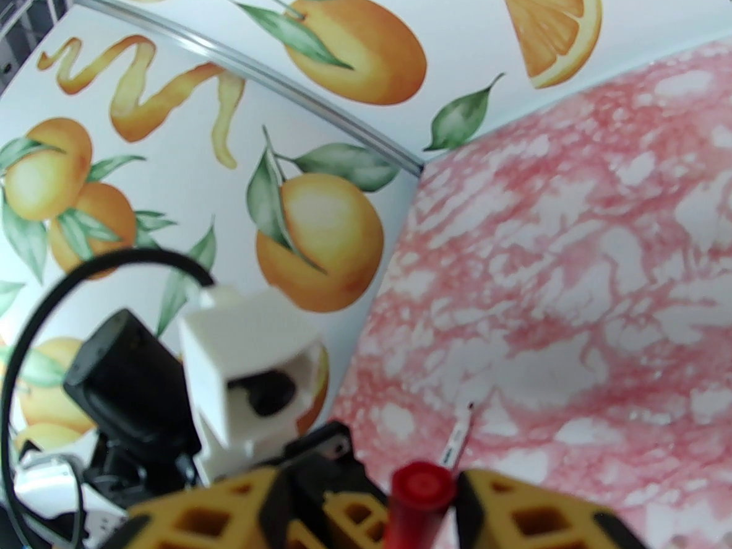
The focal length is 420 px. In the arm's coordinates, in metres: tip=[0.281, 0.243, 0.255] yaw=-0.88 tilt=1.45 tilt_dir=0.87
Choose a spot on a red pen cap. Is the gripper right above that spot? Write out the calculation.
Red pen cap: pixel (422, 486)
Going straight down, the gripper lands at: (673, 523)
Gap right in the image ≈ 0.010 m (as if seen from straight overhead; perspective puts the point's pixel left of the landing spot)
Gap up in the image ≈ 0.000 m
Image right, in the arm's axes = (cos(yaw), sin(yaw)) = (cos(-0.88), sin(-0.88)) = (0.637, -0.771)
Image up, in the arm's axes = (-sin(yaw), cos(yaw)) = (0.771, 0.637)
Move = gap right · image right + gap up · image up = 0.010 · (0.637, -0.771) + 0.000 · (0.771, 0.637) = (0.006, -0.008) m
Goal = tip + move = (0.281, 0.243) + (0.006, -0.008) = (0.287, 0.235) m
Distance to move = √(0.006² + (-0.008)²) = 0.010 m
Lined up (within 0.02 m)? 0.010 < 0.02, so yes
